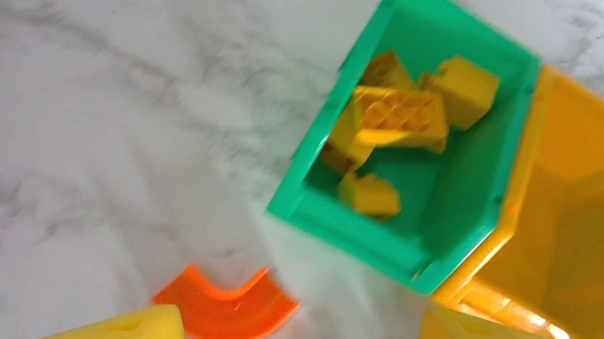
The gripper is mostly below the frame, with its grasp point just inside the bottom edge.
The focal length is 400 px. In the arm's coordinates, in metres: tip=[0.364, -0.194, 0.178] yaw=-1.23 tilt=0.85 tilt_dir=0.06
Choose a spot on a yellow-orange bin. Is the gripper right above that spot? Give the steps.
Yellow-orange bin: pixel (574, 215)
Going straight down, the gripper lands at: (225, 324)
Gap right in the image ≈ 0.286 m
Gap up in the image ≈ 0.089 m
Image right, in the arm's axes = (cos(yaw), sin(yaw)) = (cos(-1.23), sin(-1.23)) = (0.334, -0.942)
Image up, in the arm's axes = (-sin(yaw), cos(yaw)) = (0.942, 0.334)
Move = gap right · image right + gap up · image up = 0.286 · (0.334, -0.942) + 0.089 · (0.942, 0.334) = (0.179, -0.240) m
New position = tip + move = (0.364, -0.194) + (0.179, -0.240) = (0.543, -0.434) m
Distance to move = √(0.179² + (-0.240)²) = 0.299 m
Lined up (within 0.02 m)? 0.299 ≥ 0.02, so no
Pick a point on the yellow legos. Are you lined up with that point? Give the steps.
Yellow legos: pixel (402, 119)
Going straight down, the gripper lands at: (225, 324)
Gap right in the image ≈ 0.102 m
Gap up in the image ≈ 0.130 m
Image right, in the arm's axes = (cos(yaw), sin(yaw)) = (cos(-1.23), sin(-1.23)) = (0.334, -0.942)
Image up, in the arm's axes = (-sin(yaw), cos(yaw)) = (0.942, 0.334)
Move = gap right · image right + gap up · image up = 0.102 · (0.334, -0.942) + 0.130 · (0.942, 0.334) = (0.157, -0.053) m
New position = tip + move = (0.364, -0.194) + (0.157, -0.053) = (0.521, -0.247) m
Distance to move = √(0.157² + (-0.053)²) = 0.166 m
Lined up (within 0.02 m)? 0.166 ≥ 0.02, so no
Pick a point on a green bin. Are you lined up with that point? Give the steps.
Green bin: pixel (309, 201)
Going straight down, the gripper lands at: (225, 324)
Gap right in the image ≈ 0.043 m
Gap up in the image ≈ 0.072 m
Image right, in the arm's axes = (cos(yaw), sin(yaw)) = (cos(-1.23), sin(-1.23)) = (0.334, -0.942)
Image up, in the arm's axes = (-sin(yaw), cos(yaw)) = (0.942, 0.334)
Move = gap right · image right + gap up · image up = 0.043 · (0.334, -0.942) + 0.072 · (0.942, 0.334) = (0.082, -0.016) m
New position = tip + move = (0.364, -0.194) + (0.082, -0.016) = (0.446, -0.210) m
Distance to move = √(0.082² + (-0.016)²) = 0.084 m
Lined up (within 0.02 m)? 0.084 ≥ 0.02, so no
